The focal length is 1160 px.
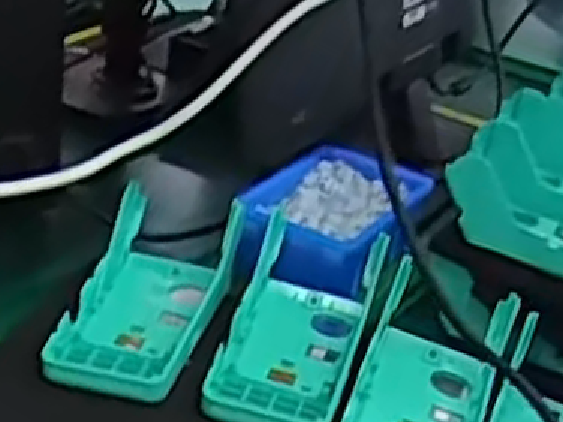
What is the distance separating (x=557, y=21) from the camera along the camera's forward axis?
1.561 meters

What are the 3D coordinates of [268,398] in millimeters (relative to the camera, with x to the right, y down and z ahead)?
(-7, 107, 659)

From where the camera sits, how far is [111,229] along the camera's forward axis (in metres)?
0.786

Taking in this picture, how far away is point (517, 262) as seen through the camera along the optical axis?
0.748 m

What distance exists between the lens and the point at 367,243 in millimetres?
763

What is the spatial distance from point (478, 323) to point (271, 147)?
0.228m

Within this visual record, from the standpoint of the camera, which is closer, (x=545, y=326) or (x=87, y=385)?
(x=87, y=385)

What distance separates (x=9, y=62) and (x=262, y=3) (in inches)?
7.65

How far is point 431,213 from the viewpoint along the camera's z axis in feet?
2.843

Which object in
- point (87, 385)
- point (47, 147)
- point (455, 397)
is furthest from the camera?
point (47, 147)

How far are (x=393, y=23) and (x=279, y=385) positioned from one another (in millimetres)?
373

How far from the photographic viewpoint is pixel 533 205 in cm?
80.7

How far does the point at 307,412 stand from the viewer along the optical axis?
0.651 meters

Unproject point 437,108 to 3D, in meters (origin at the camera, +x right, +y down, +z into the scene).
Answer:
(0.146, -0.095, 1.087)

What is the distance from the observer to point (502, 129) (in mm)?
784

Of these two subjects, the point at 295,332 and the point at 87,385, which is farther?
the point at 295,332

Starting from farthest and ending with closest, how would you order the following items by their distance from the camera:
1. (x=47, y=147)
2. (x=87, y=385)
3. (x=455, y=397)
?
(x=47, y=147) > (x=455, y=397) > (x=87, y=385)

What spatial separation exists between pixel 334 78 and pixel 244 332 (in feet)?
0.749

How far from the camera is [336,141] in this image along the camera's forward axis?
88.7cm

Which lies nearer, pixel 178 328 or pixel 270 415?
pixel 270 415

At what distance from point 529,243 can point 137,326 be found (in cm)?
25.2

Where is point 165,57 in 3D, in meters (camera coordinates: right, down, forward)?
(-0.107, -0.142, 1.083)

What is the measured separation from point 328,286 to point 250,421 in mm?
151
